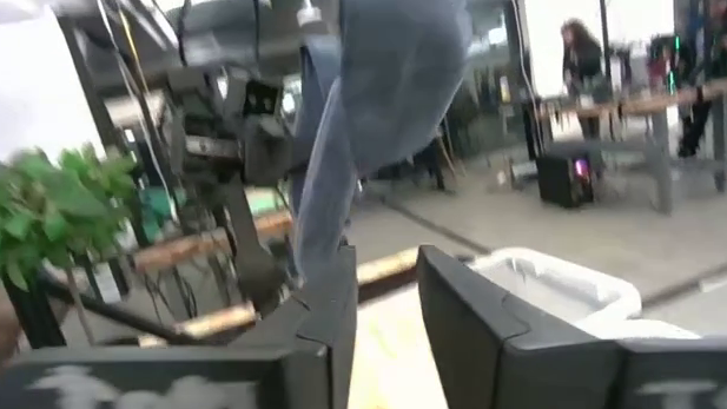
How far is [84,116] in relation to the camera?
2.044 meters

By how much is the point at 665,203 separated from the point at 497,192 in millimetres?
1673

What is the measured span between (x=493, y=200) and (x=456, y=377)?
14.142ft

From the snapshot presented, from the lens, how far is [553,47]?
145.98 inches

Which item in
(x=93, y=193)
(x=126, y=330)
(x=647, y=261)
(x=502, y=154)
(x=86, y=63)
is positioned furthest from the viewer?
(x=502, y=154)

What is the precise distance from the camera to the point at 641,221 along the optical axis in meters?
2.845

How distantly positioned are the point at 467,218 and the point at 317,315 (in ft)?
12.586

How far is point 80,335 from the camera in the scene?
63.3cm

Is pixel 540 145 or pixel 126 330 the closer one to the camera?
pixel 126 330

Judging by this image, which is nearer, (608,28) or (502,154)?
(608,28)

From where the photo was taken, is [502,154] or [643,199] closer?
[643,199]

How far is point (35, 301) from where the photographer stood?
0.607 m

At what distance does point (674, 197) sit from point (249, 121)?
3.787 meters

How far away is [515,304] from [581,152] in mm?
3771

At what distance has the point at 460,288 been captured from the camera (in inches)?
3.06

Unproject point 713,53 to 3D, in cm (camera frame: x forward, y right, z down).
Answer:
(292.1, 267.0, -114.9)

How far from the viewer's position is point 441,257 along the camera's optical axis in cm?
9.5

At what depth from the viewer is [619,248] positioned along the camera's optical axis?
2531 millimetres

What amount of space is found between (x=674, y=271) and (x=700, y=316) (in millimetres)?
463

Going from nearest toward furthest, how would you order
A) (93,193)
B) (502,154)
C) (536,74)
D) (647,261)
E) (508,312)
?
(508,312)
(93,193)
(647,261)
(536,74)
(502,154)

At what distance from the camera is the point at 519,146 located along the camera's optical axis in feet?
15.670

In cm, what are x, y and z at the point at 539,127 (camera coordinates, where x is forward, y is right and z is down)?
(377.3, 173.0, -75.6)

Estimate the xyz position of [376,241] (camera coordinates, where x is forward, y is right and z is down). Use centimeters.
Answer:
(354.0, 11.8, 33.4)
